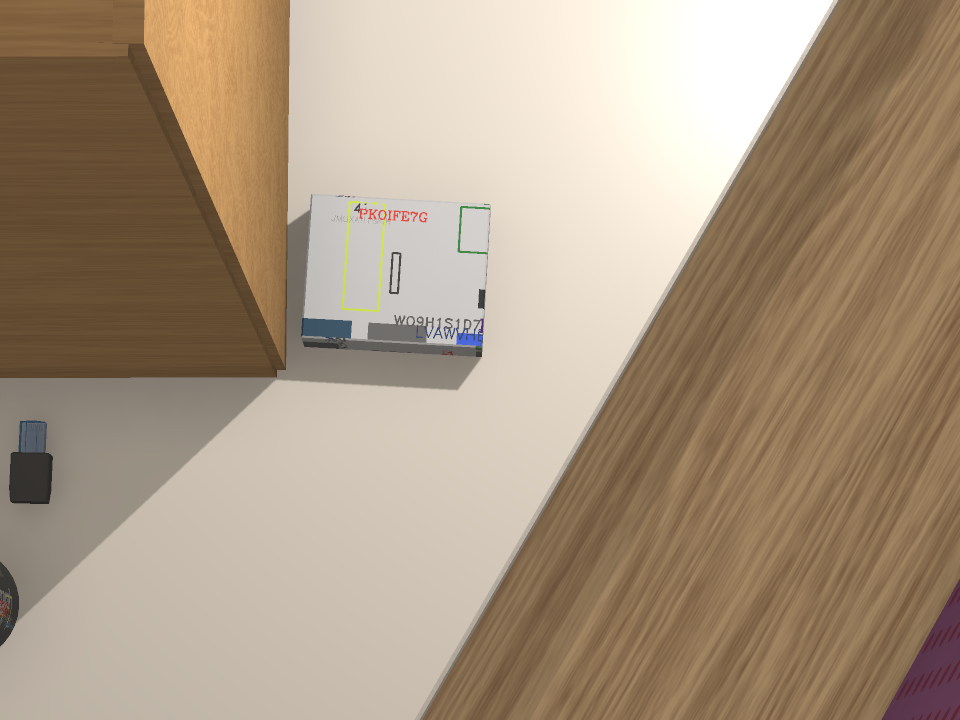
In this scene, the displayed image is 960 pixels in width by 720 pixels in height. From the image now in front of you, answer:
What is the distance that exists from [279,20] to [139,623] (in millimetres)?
285

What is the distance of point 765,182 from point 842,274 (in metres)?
0.089

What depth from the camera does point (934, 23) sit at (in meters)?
2.151

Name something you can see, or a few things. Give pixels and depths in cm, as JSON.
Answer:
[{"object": "box", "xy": [396, 275], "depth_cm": 133.1}]

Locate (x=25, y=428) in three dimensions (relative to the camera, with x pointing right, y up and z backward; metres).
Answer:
(-0.211, -0.032, -1.339)

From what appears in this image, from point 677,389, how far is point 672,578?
13.8 cm

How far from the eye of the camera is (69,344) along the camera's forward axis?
1.260 meters

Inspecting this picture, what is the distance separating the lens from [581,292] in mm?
1357

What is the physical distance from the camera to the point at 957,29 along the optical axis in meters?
2.150

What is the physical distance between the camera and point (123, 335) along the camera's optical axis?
1.238 metres

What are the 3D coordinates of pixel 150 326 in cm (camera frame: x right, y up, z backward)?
(-13.9, 1.4, -121.6)

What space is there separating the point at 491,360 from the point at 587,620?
2.475 ft

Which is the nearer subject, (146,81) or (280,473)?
(146,81)

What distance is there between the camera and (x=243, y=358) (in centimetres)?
129.7

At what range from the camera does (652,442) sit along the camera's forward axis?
2.100m

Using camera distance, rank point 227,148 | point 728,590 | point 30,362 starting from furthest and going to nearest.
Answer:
point 728,590
point 30,362
point 227,148

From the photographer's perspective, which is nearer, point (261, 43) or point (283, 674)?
point (261, 43)

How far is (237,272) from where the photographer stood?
1.118 meters
